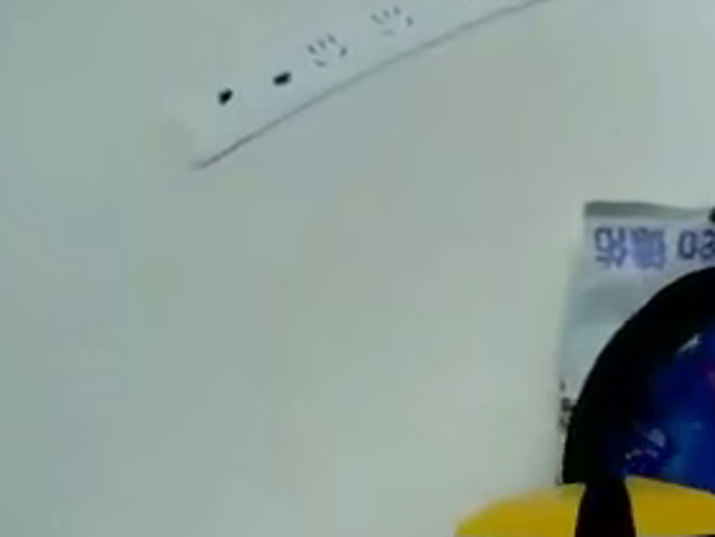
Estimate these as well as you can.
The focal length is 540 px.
| camera range to the white table near (179, 316) | 0.24 m |
| distance between the white table near (179, 316) and the surface at (454, 436) | 0.13 m |
| camera range to the surface at (538, 306) | 0.20 m |
| the surface at (601, 273) distance from viewpoint | 0.19 m |
| estimated depth of the surface at (489, 479) | 0.18 m |
| the surface at (566, 304) distance from lens | 0.20 m |
| estimated depth of the surface at (591, 311) | 0.18 m |
| the surface at (601, 273) to the surface at (566, 304) dist | 0.02 m |
